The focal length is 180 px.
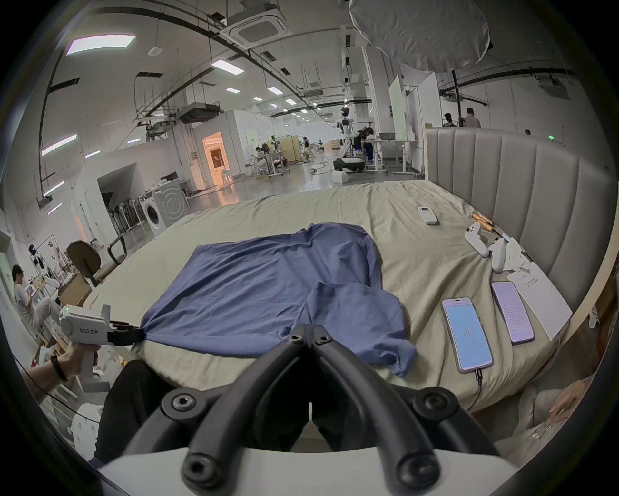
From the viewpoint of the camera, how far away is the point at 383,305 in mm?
304

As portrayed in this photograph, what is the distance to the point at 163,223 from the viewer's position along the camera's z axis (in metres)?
2.199

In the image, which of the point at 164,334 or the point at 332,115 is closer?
the point at 164,334

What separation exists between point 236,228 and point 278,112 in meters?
7.656

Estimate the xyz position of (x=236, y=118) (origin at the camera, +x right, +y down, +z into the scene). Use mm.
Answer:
(-2830, -5046, 5576)

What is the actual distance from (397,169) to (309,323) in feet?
14.675

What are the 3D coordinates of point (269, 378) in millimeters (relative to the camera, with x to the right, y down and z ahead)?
(-16, 53, 61)

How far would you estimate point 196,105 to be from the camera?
14.213 ft

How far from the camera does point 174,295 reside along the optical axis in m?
0.413

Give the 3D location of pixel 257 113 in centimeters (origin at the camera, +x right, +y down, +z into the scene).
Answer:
(-217.4, -558.3, 609.2)

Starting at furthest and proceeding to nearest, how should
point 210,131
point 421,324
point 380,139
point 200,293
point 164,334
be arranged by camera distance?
point 210,131 > point 380,139 > point 200,293 > point 164,334 > point 421,324

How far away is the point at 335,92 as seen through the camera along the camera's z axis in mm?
5495

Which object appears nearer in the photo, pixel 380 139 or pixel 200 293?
pixel 200 293

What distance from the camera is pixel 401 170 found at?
359.0 cm

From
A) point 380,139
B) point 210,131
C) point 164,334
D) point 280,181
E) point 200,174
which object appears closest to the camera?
point 164,334

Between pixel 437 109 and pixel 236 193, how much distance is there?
4615mm

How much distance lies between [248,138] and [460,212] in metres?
7.791

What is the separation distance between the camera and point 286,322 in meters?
0.322

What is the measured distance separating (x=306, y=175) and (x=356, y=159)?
1444 millimetres

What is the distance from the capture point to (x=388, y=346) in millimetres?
226

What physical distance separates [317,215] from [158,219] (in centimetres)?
284.0

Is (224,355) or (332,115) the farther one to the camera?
(332,115)

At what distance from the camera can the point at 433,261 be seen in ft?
1.276
